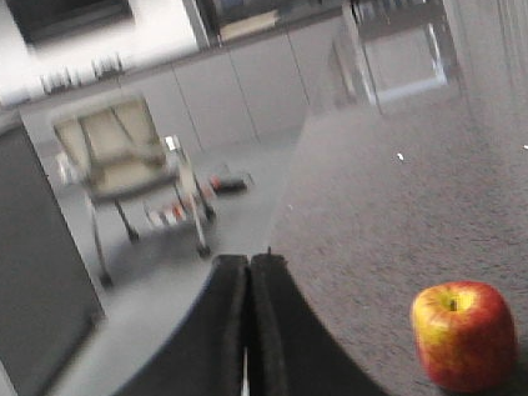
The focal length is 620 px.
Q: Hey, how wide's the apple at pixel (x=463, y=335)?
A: Around 2.5 inches.
